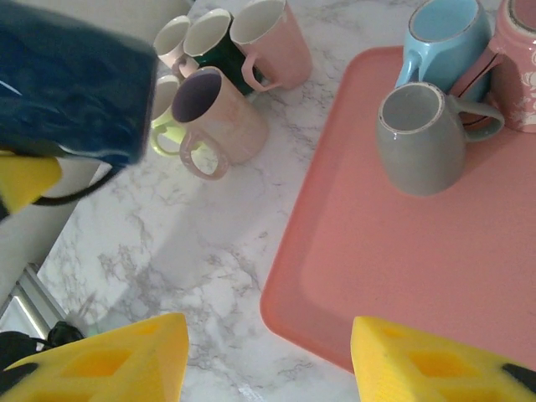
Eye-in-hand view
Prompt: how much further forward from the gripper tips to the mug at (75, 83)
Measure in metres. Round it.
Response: 0.12

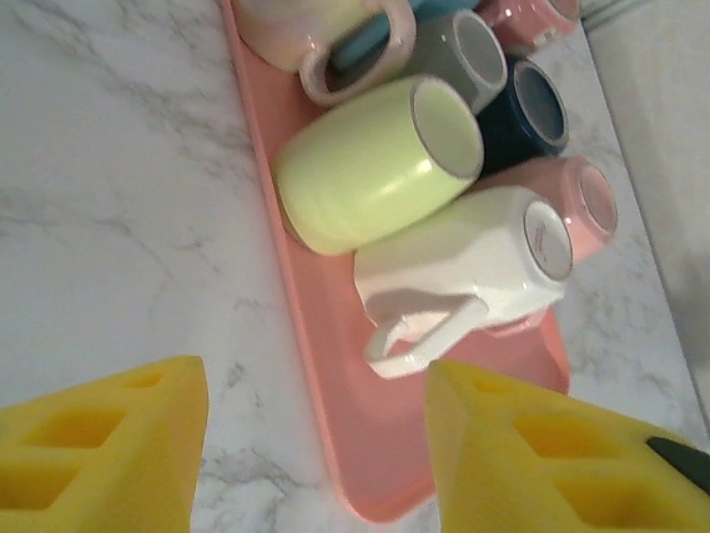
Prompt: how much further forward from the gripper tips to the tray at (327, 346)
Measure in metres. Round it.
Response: 0.15

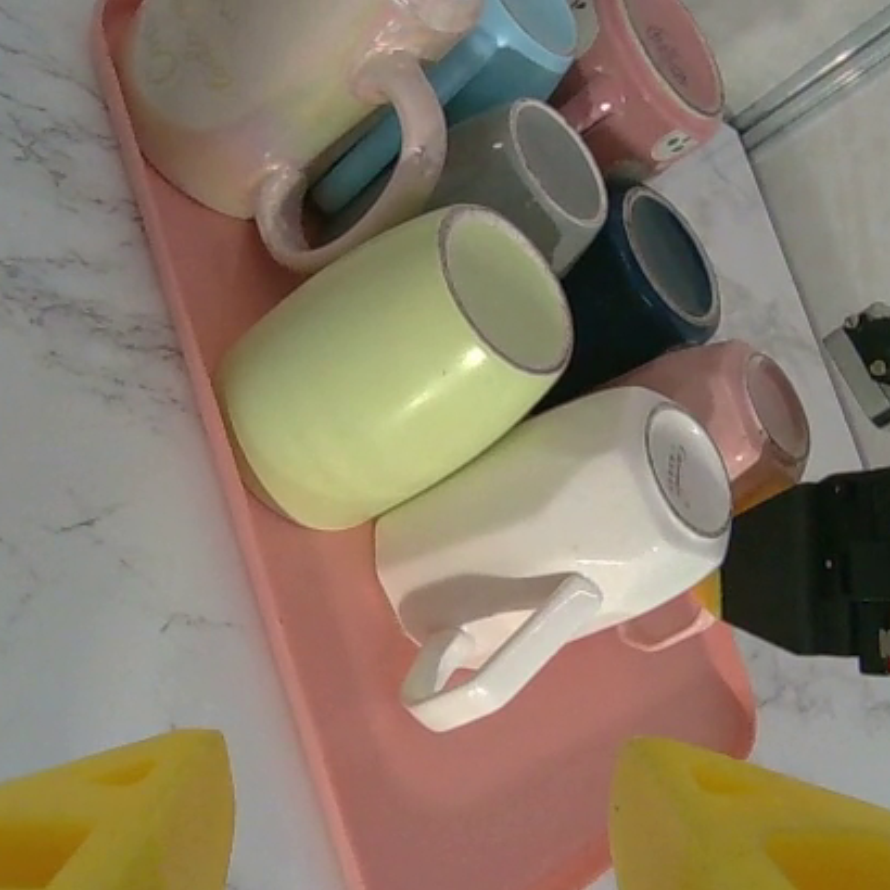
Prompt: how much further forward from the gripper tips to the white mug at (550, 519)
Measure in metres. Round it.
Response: 0.16

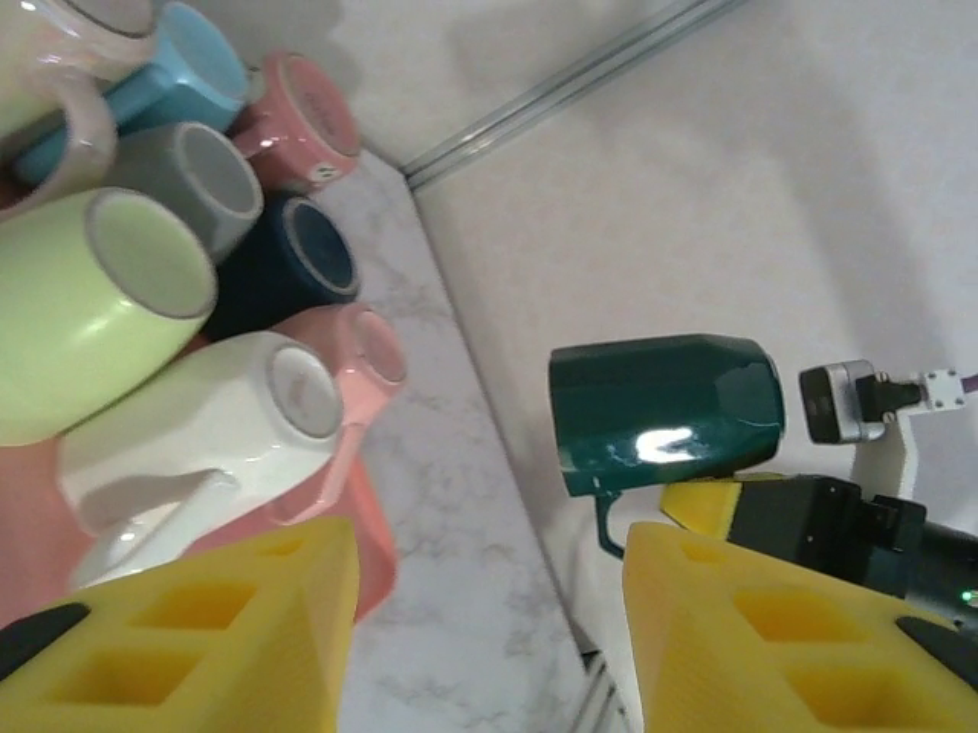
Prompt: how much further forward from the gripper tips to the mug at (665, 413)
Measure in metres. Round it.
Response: 0.18

